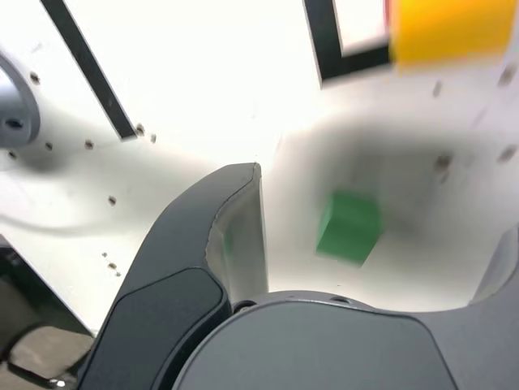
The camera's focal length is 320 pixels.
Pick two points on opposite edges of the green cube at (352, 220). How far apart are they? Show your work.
Actual size ≈ 5.3 cm
Edge pixels: (342, 258), (359, 197)
Apparent size = √((359 − 342)² + (258 − 197)²) = 63 px
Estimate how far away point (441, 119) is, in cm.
21.8
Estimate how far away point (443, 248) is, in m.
0.277
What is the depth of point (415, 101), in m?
0.216
